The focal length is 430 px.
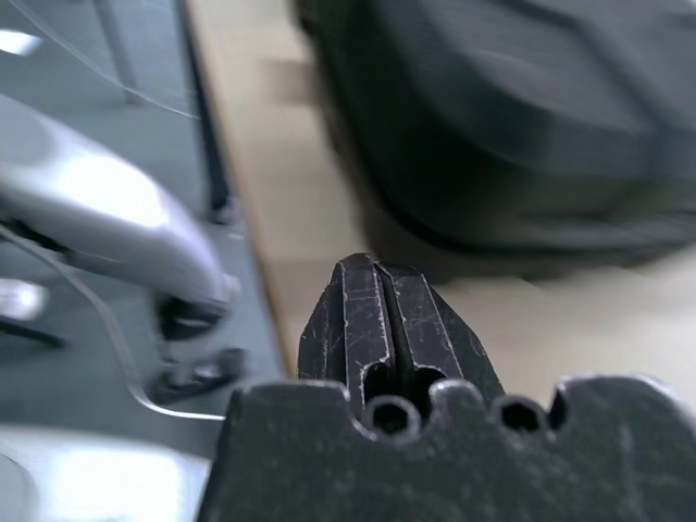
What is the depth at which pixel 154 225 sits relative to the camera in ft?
1.287

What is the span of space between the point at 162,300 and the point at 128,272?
9.4cm

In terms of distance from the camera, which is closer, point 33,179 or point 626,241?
point 626,241

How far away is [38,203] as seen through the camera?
0.315 m

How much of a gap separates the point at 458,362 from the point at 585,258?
0.117m

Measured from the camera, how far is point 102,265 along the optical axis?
0.382 meters

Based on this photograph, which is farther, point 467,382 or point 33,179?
point 33,179

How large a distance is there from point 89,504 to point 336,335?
0.269 meters

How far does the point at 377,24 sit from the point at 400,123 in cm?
4.0

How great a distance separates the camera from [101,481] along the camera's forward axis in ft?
0.853

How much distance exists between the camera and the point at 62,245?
34.6 centimetres

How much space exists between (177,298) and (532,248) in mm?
427

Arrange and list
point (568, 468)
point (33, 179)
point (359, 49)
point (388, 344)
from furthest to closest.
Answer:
point (33, 179) > point (359, 49) > point (388, 344) > point (568, 468)

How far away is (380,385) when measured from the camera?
0.063 metres

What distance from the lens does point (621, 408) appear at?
0.165 feet

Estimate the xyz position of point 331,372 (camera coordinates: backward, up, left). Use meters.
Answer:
(-0.063, -0.017, 0.002)

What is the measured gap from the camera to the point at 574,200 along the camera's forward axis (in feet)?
0.460

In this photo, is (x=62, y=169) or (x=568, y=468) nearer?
(x=568, y=468)

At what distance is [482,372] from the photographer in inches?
2.47

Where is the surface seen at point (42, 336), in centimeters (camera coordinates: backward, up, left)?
(-81.4, -15.0, 57.2)

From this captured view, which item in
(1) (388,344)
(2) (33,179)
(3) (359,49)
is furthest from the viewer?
(2) (33,179)

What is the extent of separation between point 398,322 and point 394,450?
0.085ft

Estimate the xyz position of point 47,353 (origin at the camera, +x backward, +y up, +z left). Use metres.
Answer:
(-0.834, -0.188, 0.578)
